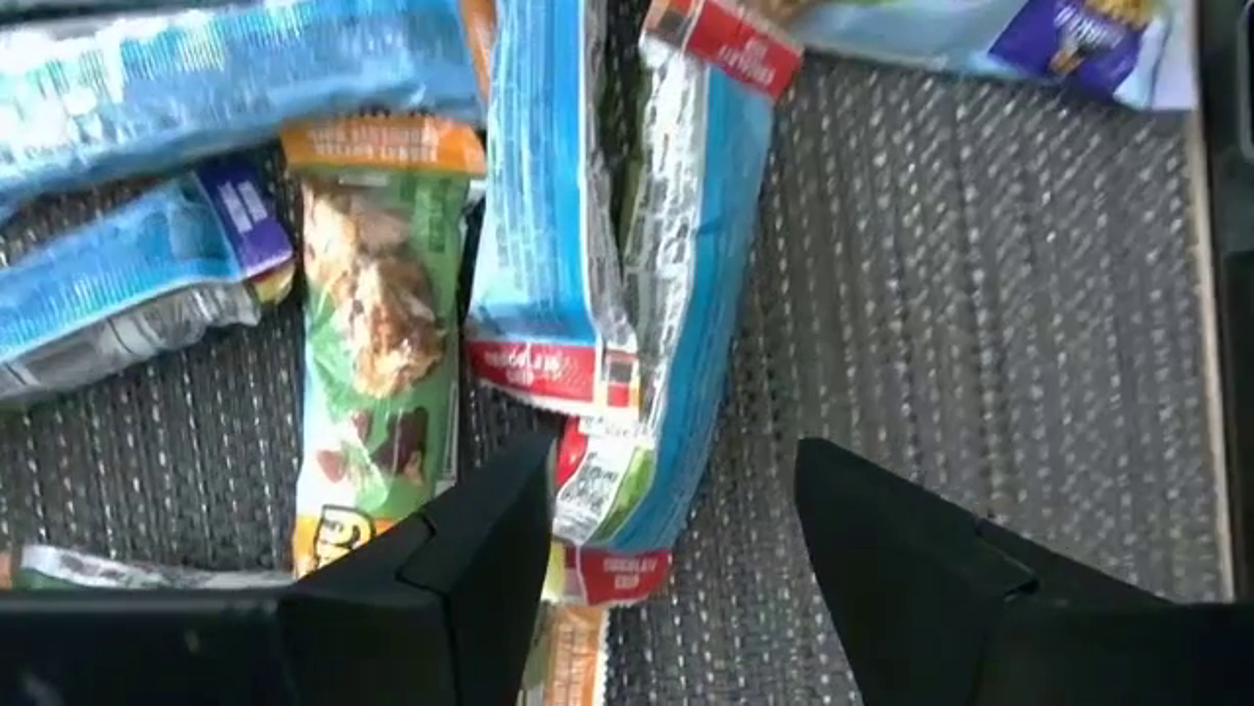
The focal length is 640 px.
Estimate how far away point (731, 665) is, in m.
0.172
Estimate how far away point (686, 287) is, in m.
0.148
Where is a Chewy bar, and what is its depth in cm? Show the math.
Location: (171, 267)
Endpoints: (106, 213), (156, 352)
Apparent size = sqrt((156 - 106)^2 + (352 - 213)^2) = 148 px
Real size ≈ 3.3 cm
Distance = focal length * real size / apparent size = 640 * 3.3 / 148 = 14.3 cm
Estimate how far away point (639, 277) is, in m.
0.147
